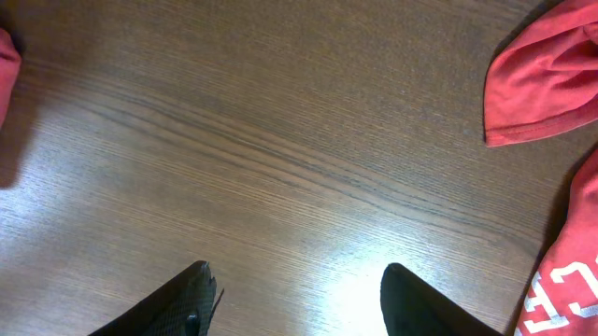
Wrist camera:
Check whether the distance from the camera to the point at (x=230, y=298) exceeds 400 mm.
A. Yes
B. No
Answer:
B
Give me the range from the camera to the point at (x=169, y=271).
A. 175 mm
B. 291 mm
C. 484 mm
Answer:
B
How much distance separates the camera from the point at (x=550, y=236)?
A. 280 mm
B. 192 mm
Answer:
A
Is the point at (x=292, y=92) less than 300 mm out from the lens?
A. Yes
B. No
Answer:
A
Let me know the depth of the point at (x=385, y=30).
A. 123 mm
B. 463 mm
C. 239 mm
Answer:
C
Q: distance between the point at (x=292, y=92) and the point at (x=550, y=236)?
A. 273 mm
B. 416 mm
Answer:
A
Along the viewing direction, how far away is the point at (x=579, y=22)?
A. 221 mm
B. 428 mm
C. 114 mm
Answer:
A
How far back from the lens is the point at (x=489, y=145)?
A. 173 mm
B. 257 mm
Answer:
B
